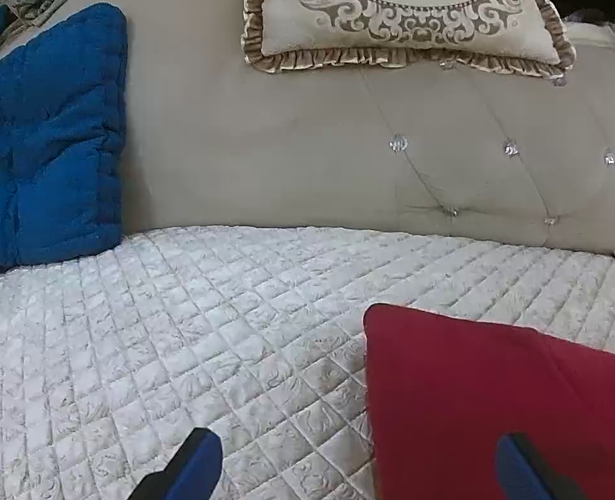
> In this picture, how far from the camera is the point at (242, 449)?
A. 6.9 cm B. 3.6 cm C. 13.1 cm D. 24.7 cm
D
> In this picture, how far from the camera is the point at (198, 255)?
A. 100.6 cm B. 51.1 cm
B
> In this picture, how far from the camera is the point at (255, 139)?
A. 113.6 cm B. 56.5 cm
B
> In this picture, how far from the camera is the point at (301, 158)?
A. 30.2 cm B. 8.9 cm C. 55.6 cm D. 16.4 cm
C
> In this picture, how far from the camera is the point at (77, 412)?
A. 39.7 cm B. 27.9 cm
B
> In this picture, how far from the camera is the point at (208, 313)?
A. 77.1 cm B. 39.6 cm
B
